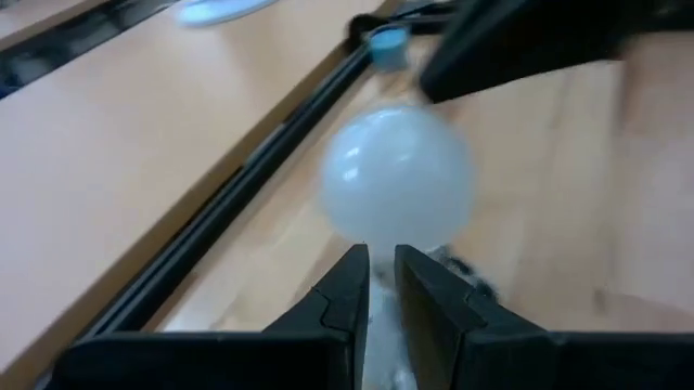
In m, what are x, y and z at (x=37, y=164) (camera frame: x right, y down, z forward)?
(-0.452, -0.049, 0.502)

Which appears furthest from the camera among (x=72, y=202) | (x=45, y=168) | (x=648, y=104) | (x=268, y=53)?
(x=268, y=53)

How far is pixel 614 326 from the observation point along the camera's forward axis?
199 mm

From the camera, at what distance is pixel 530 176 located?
0.289 meters

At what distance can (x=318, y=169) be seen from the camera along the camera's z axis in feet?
1.174

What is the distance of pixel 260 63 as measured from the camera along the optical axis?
570 mm

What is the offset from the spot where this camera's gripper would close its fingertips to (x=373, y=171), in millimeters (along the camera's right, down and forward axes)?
(-2, -28, 15)

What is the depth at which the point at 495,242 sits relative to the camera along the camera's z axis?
0.834ft

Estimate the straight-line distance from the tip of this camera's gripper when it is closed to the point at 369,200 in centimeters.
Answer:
2.4

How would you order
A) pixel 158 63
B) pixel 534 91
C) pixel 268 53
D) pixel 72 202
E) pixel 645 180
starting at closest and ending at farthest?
1. pixel 645 180
2. pixel 534 91
3. pixel 72 202
4. pixel 268 53
5. pixel 158 63

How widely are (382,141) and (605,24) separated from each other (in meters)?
0.095

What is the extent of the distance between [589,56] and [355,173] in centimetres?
10.7

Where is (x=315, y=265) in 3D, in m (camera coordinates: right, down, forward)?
(-0.028, 0.053, 0.277)

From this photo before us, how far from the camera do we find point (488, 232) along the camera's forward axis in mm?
261

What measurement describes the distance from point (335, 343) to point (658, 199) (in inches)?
12.08

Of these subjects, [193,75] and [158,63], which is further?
[158,63]

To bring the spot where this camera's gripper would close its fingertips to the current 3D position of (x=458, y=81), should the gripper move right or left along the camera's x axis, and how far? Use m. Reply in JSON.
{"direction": "right", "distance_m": 0.033}

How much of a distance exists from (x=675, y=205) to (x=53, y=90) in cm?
100.4

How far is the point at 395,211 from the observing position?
126mm

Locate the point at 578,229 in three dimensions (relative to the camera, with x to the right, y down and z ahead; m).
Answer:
(0.162, 0.022, 0.247)

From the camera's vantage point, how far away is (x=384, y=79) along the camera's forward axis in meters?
0.455

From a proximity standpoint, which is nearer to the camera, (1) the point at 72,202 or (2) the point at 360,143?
(2) the point at 360,143

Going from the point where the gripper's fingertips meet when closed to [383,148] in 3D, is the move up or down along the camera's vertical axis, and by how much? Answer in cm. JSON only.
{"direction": "up", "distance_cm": 3.7}

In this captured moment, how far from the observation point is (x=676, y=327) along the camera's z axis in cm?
19.3

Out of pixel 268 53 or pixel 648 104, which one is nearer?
pixel 648 104

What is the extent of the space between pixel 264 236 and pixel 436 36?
0.390 metres

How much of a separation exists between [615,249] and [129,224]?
419mm
